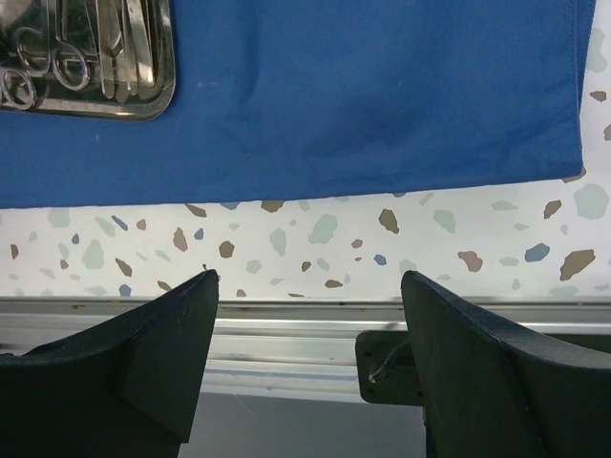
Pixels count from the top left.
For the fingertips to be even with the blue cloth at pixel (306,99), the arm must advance 12.3cm.
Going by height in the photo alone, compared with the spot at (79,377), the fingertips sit higher.
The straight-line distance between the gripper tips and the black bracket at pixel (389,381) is 19.7cm.
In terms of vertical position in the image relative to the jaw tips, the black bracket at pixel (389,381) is further down.
